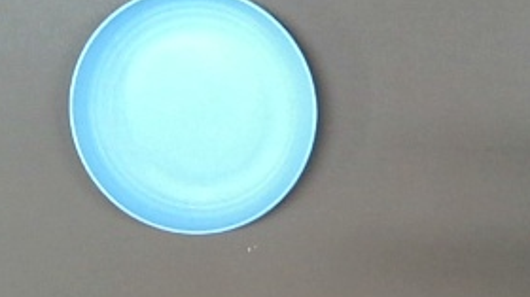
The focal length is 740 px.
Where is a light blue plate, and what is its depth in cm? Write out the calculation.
Position in the image: (192, 99)
Edges: (70, 110), (317, 110)
Span in pixels = 317 − 70 = 247 px
Actual span ≈ 20.0 cm
Distance = focal length × actual span / span in pixels = 740 × 20.0 / 247 = 59.9 cm
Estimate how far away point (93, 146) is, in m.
0.603
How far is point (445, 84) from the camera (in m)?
0.603
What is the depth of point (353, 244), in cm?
63.0
